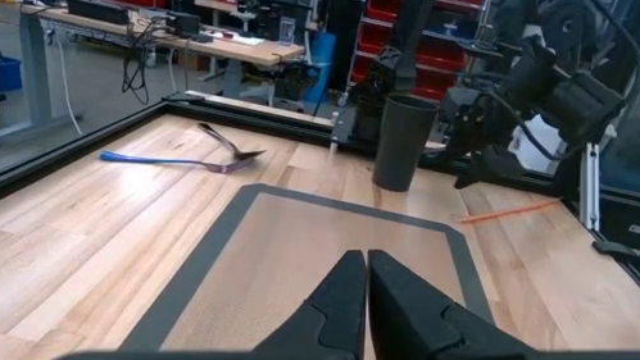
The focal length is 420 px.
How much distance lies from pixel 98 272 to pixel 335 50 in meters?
3.523

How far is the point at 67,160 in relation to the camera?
20.51 inches

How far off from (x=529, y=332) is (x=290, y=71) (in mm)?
2622

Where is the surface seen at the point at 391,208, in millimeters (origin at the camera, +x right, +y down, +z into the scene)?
(100, 39, 574)

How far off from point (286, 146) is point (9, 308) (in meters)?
0.475

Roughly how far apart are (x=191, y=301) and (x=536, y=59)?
489 millimetres

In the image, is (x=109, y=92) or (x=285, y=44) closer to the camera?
(x=285, y=44)

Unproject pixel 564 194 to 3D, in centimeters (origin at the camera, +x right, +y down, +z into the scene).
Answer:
(44.5, 2.6, 73.8)

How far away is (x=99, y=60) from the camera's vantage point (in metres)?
4.403

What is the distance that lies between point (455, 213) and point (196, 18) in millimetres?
1950

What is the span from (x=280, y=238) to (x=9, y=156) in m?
2.688

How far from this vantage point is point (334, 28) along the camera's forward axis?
3569 mm

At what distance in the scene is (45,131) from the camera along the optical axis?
283.0cm

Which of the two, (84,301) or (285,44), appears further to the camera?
(285,44)

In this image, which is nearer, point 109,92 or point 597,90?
point 597,90

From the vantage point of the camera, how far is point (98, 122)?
2963 millimetres

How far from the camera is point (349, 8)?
3.498 m

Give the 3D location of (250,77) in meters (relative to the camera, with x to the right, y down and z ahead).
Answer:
(-0.474, -0.704, 2.911)

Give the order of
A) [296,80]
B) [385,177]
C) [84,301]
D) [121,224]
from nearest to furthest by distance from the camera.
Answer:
[84,301]
[121,224]
[385,177]
[296,80]

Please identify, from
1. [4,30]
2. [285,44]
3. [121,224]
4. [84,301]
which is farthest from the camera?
[4,30]

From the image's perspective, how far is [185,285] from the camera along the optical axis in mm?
357

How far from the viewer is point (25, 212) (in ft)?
1.363

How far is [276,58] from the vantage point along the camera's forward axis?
204.7cm
